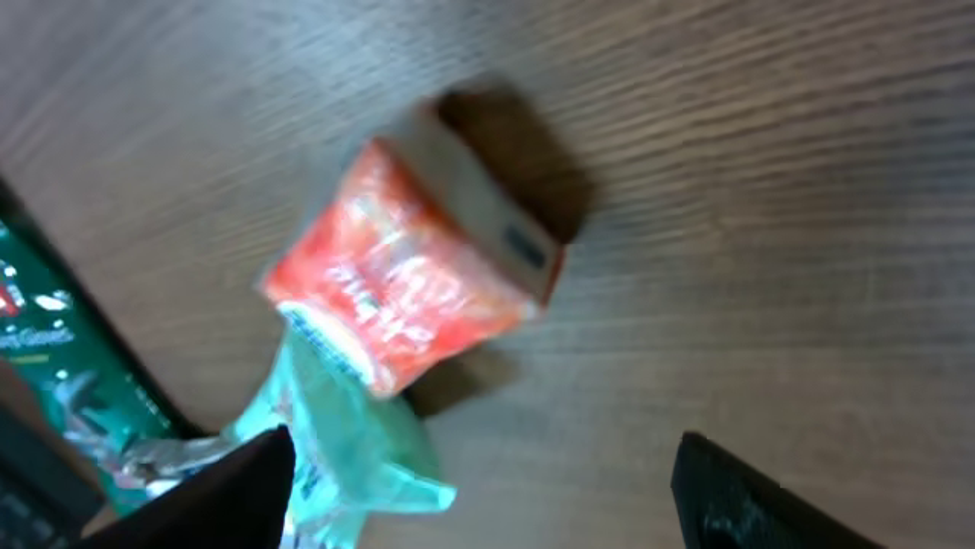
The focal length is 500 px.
[INFO] the red box at (x=405, y=282) camera distance: 11 centimeters
[INFO] depth reading for the teal packet at (x=337, y=443): 16 centimeters
[INFO] lateral correction for the teal packet at (x=337, y=443): Left
[INFO] Up or down in image to aim the jaws at the red box at (x=405, y=282): Up
